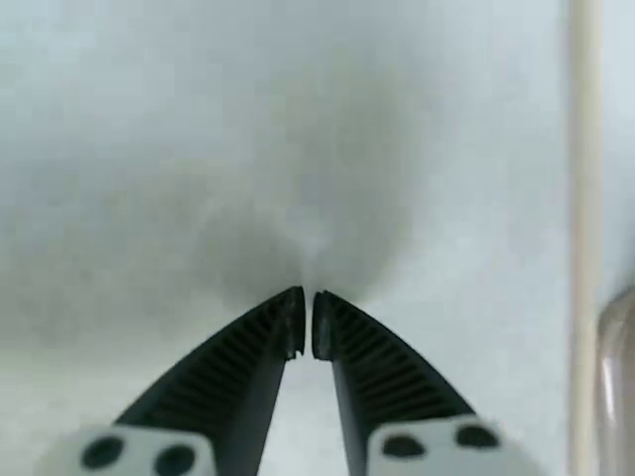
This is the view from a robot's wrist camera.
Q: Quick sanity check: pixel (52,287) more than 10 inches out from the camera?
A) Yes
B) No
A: B
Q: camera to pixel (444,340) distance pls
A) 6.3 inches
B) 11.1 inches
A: A
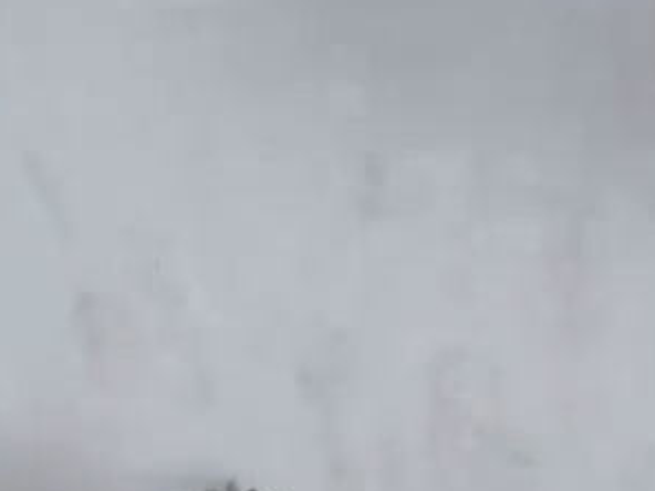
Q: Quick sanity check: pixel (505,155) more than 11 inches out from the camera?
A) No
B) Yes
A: A
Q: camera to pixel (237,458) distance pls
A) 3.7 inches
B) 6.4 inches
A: B
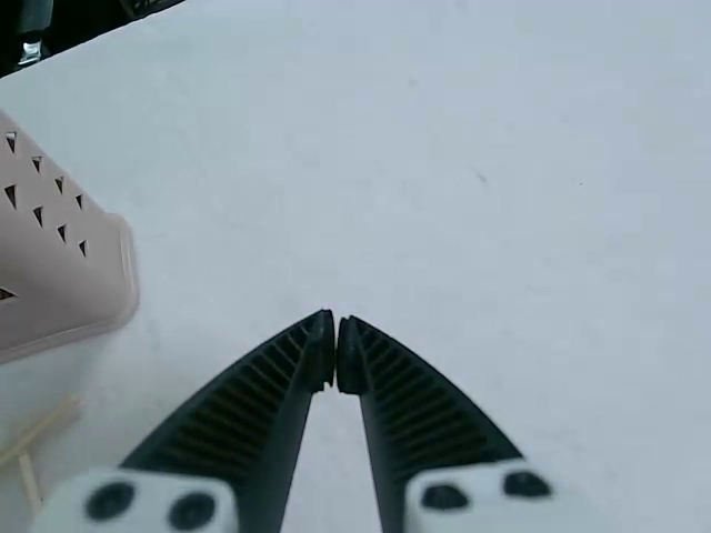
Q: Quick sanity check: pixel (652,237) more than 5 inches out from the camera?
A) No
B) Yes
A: B
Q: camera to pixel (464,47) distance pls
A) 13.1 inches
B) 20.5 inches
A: A
